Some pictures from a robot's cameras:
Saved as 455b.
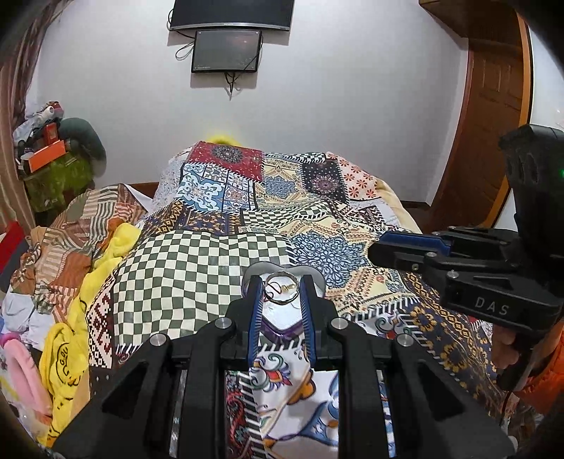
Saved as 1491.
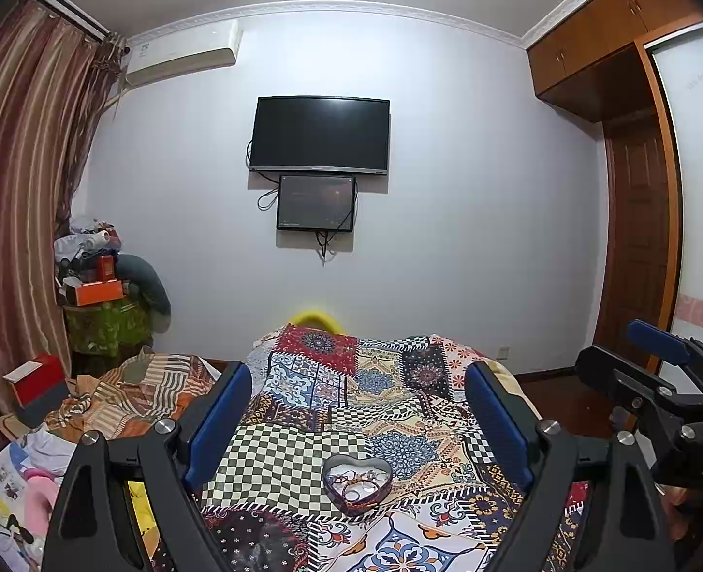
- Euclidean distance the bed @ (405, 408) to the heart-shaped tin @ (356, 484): 25.3 centimeters.
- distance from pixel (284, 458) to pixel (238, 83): 185.8 centimeters.
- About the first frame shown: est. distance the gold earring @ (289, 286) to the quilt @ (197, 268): 12.4 centimeters.
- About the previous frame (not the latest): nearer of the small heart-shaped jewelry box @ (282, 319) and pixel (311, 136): The small heart-shaped jewelry box @ (282, 319).
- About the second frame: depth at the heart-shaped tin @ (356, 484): 35.2 centimeters.
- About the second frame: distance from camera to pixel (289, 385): 67.9 centimeters.
